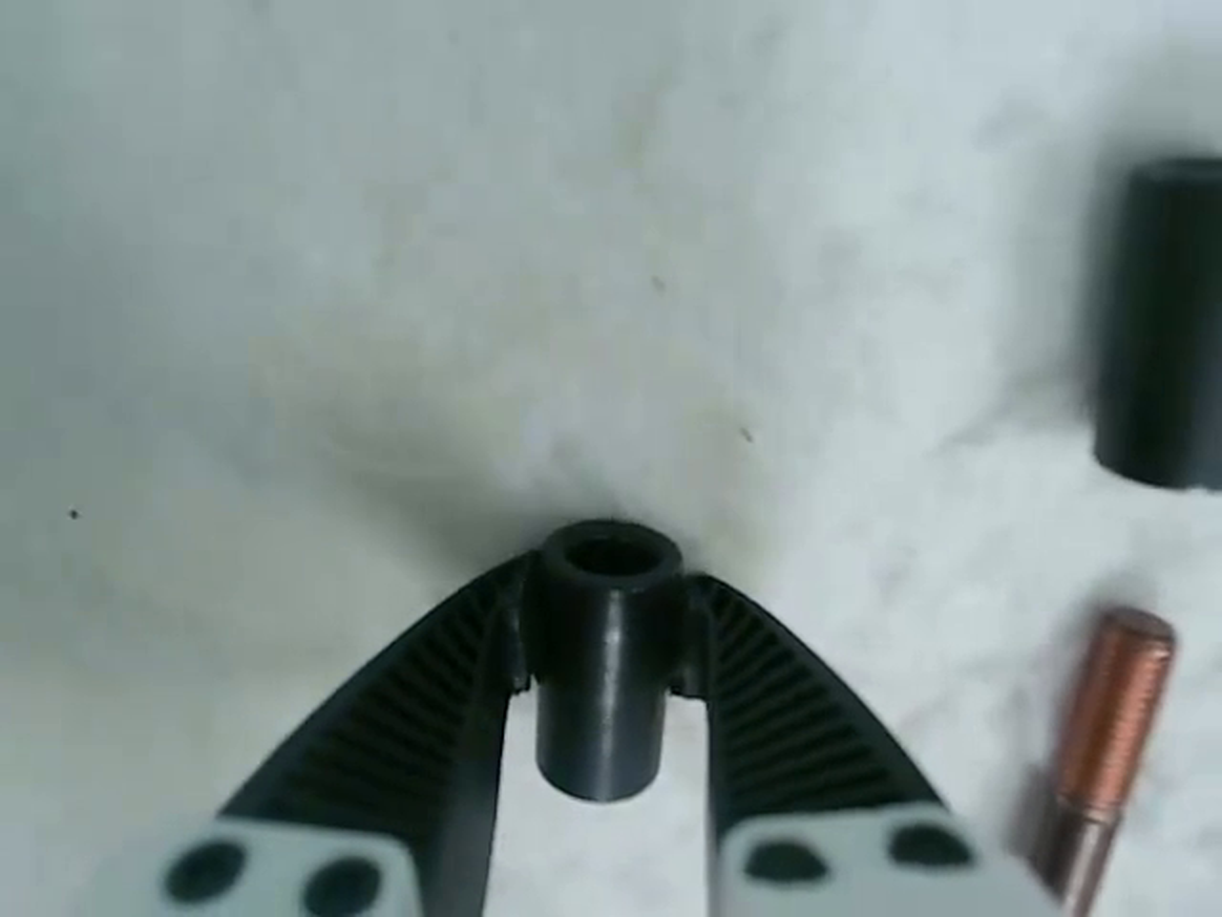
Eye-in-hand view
To grasp the black sleeve at (x=606, y=667), the gripper must open about twenty-three millimetres.
The object referred to as the black sleeve at (x=606, y=667) is roughly forty-one millimetres long.
The distance from the camera to the black sleeve at (x=606, y=667) comes out to one hundred eleven millimetres.
In camera coordinates, the copper bolt at (x=1100, y=755) has a depth of one hundred twenty millimetres.
The direct distance between the black sleeve at (x=606, y=667) and the copper bolt at (x=1100, y=755) works out to seventy millimetres.
